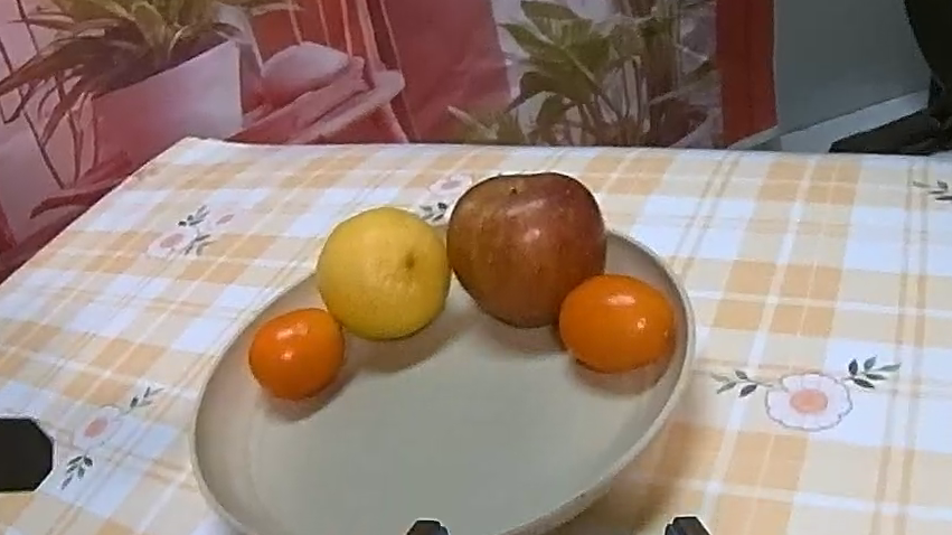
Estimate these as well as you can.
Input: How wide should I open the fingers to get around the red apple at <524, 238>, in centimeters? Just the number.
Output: 6.2
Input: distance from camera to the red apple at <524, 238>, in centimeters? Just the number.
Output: 31.8
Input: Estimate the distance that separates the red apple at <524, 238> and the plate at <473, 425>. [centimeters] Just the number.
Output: 7.3
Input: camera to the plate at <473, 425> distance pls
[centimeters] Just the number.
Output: 31.3
